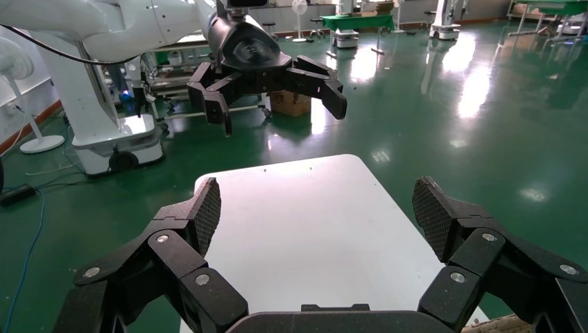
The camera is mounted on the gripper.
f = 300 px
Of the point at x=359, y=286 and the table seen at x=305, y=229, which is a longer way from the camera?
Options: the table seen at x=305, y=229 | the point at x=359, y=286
the table seen at x=305, y=229
